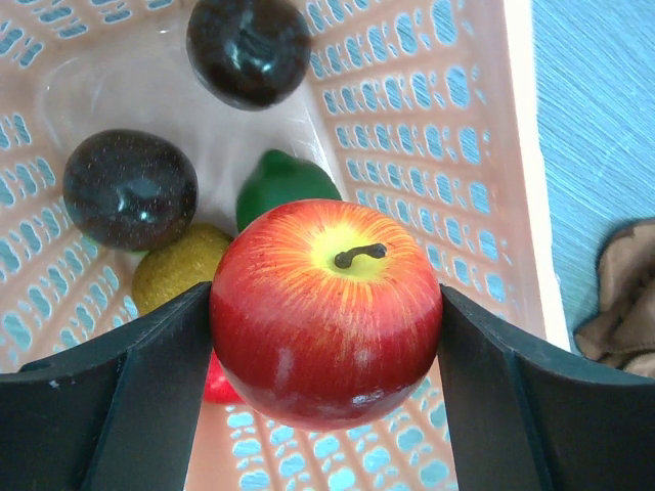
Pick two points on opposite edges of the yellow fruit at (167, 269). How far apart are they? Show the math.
Physical size ≈ 6.3 cm
Edges: (132, 288), (231, 237)
Size in pixels = sqrt((231 - 132)^2 + (288 - 237)^2) = 111 px
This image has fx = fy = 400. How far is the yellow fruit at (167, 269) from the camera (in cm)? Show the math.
Distance from the camera = focal length * physical size / size in pixels = 400 * 6.3 / 111 = 22.7 cm
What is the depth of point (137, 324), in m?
0.10
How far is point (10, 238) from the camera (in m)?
0.16
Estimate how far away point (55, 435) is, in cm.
6.1
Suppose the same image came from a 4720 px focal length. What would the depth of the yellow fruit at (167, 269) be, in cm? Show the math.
Distance from the camera = focal length * physical size / size in pixels = 4720 * 6.3 / 111 = 267.9 cm
